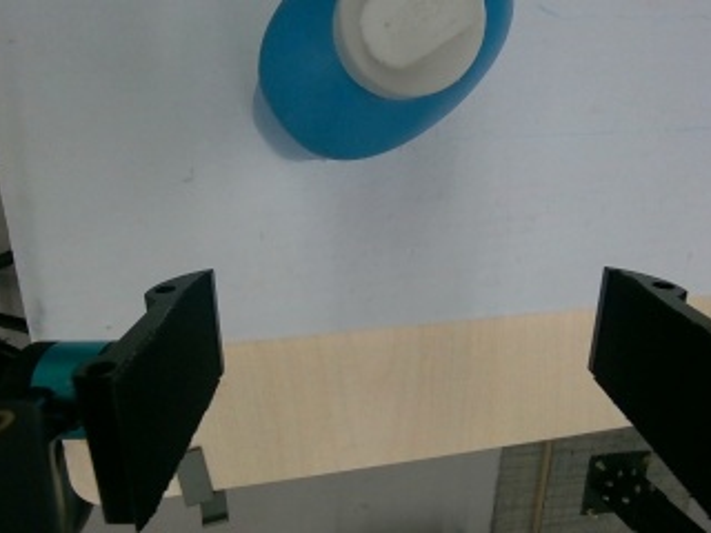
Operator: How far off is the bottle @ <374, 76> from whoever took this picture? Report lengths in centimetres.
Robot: 10 centimetres
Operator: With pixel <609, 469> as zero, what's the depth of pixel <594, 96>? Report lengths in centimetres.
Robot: -98 centimetres
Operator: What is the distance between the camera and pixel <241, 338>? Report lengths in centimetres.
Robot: 31 centimetres
